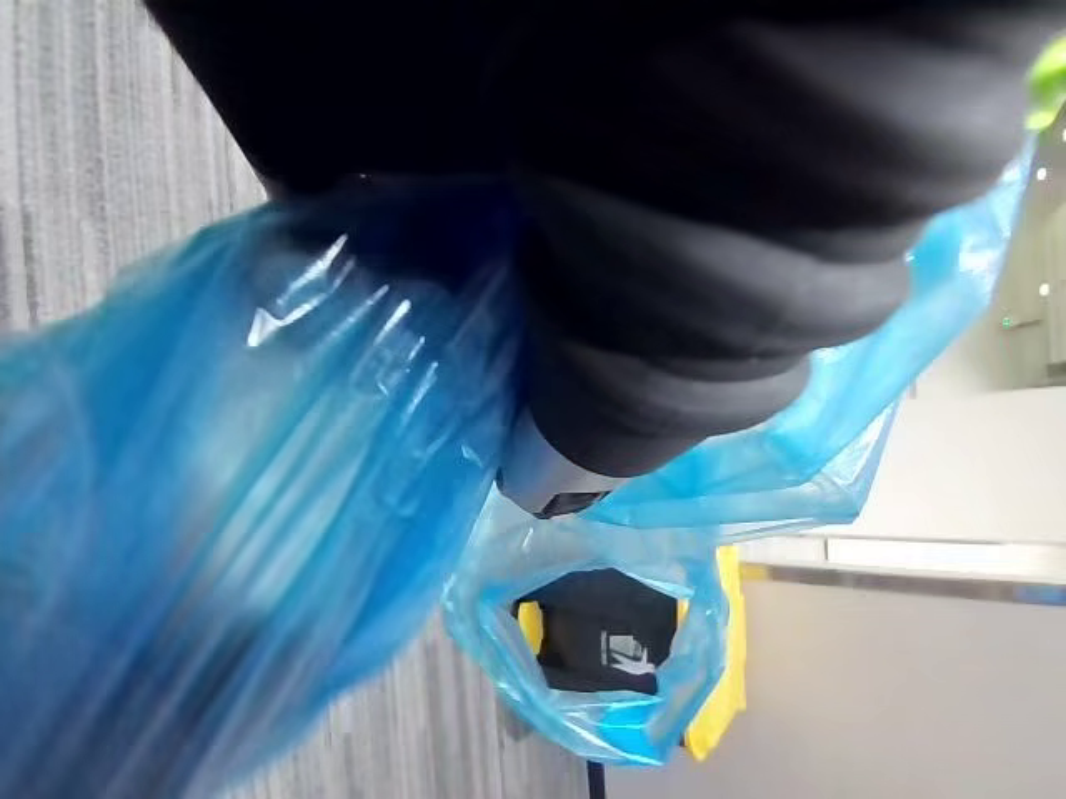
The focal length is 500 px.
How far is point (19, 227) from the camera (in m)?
0.484
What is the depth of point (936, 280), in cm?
10.2
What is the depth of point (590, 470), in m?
0.083
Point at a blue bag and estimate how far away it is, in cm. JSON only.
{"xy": [250, 450], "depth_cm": 7.2}
